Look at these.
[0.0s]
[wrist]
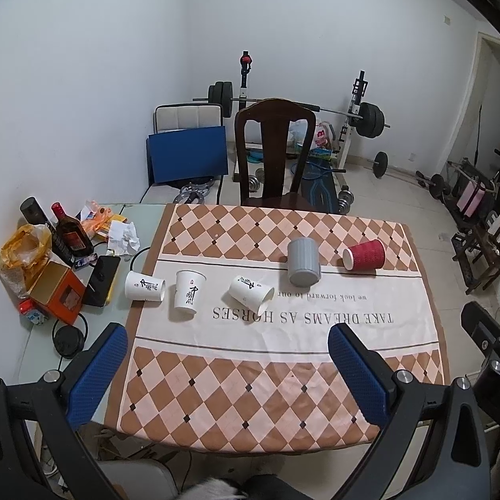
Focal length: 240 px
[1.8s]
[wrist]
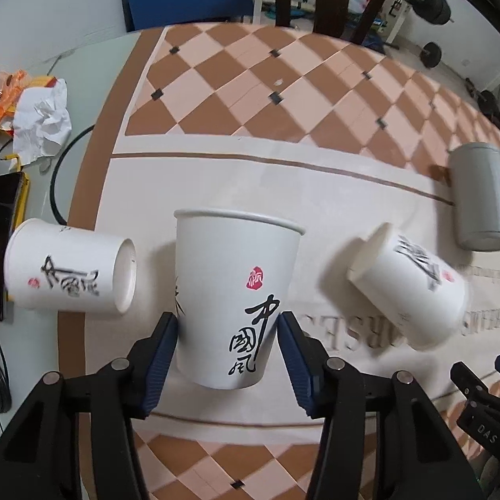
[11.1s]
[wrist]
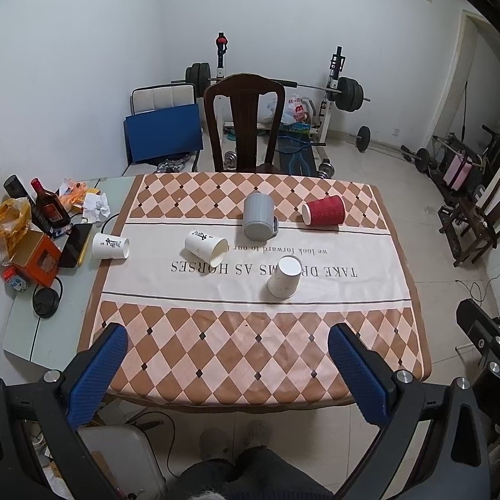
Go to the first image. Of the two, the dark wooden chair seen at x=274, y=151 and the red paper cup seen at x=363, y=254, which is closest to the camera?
the red paper cup
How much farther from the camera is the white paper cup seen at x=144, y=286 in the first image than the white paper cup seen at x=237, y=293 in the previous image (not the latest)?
17.1in
